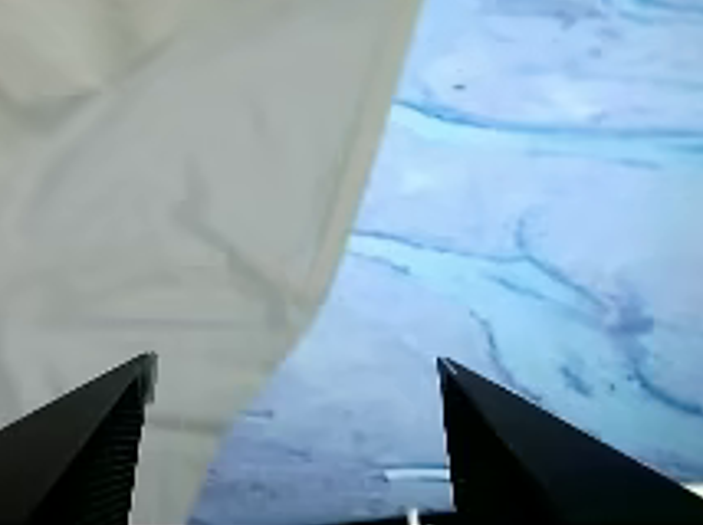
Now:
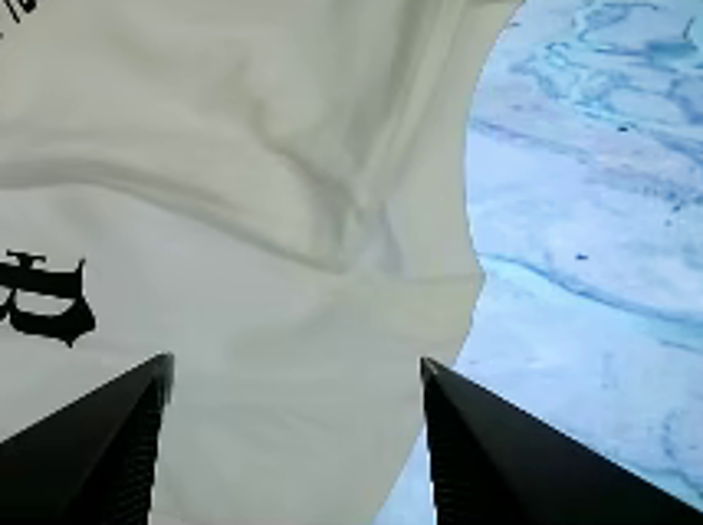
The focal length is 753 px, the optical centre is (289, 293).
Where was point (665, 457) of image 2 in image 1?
[689, 349]
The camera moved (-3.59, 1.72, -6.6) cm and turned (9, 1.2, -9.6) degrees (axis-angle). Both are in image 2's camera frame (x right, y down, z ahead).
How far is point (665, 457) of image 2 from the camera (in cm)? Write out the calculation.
Same point in image 1: (689, 349)
Lens distortion: small
Without the rotation = (689, 349) rotated by (-9, -1.2, 9.6) degrees = (656, 535)
Shift in y = 535 − 457 = 78 px
Pixels from centre = 535 − 293 = 242 px
Depth = (focal length × move down − pixels from centre × move ahead) / shift = (753 × 1.72 − 242 × (-6.6)) / 78 = (1295.16 − (-1597.2)) / 78 = 2892.36 / 78 = 37.1 cm
